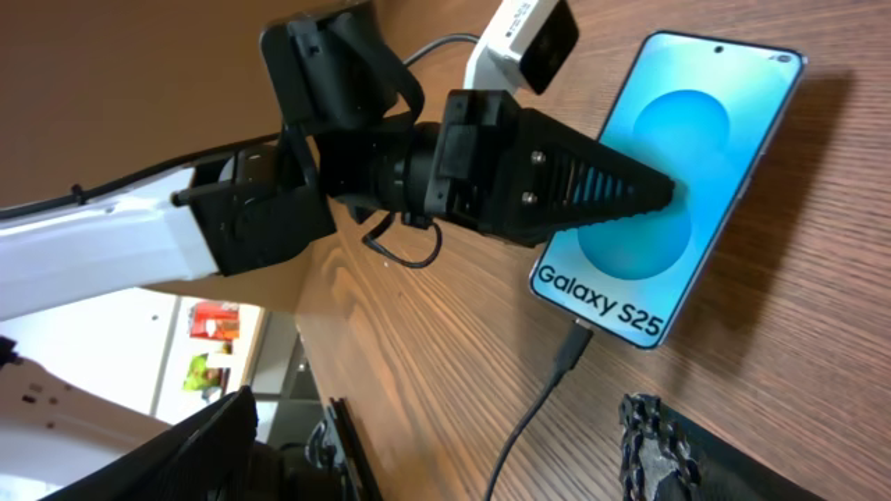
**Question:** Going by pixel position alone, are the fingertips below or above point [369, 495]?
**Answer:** above

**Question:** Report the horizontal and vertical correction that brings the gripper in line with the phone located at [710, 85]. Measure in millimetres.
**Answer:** 120 millimetres right and 55 millimetres up

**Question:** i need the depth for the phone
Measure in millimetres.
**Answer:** 201 millimetres

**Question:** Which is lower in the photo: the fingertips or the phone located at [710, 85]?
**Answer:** the fingertips

